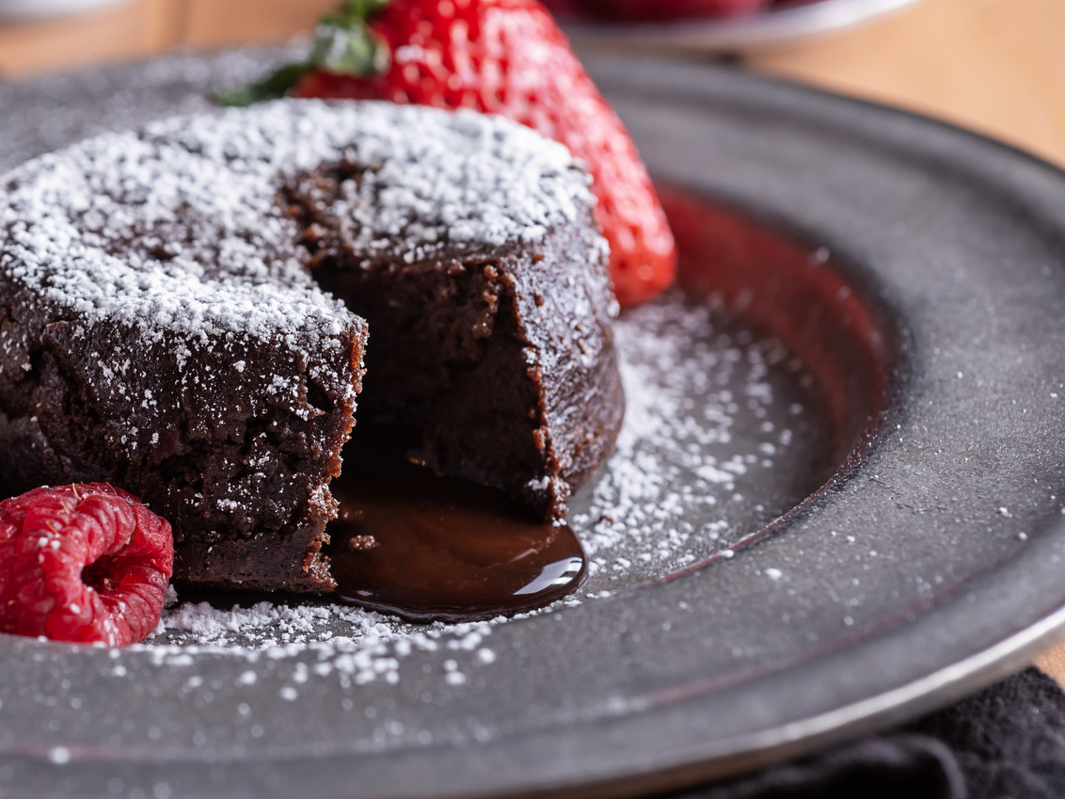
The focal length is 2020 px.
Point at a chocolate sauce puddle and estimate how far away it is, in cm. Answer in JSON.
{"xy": [442, 545], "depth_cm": 20.9}
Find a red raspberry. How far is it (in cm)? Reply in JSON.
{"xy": [55, 567], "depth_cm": 18.1}
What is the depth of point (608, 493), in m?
0.22
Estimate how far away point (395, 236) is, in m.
0.21
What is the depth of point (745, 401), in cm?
23.4
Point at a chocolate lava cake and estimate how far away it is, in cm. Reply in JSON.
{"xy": [289, 317], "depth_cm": 19.7}
